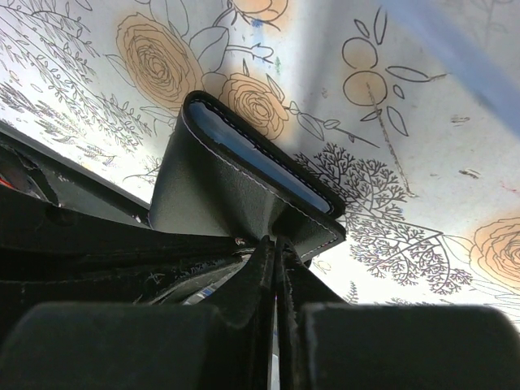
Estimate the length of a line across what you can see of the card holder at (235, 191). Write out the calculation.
Actual size ≈ 7.2 cm
Edge pixels: (163, 158), (332, 192)
Size in pixels = √((332 - 163)² + (192 - 158)²) = 172 px
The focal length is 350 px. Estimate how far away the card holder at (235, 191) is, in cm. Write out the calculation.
Depth = focal length · actual size / size in pixels = 350 · 7.2 / 172 = 14.7 cm
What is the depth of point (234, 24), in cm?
10.4
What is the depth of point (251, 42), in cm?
10.6
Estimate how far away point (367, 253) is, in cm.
15.3
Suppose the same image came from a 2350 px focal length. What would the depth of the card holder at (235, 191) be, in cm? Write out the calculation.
Depth = focal length · actual size / size in pixels = 2350 · 7.2 / 172 = 98.4 cm
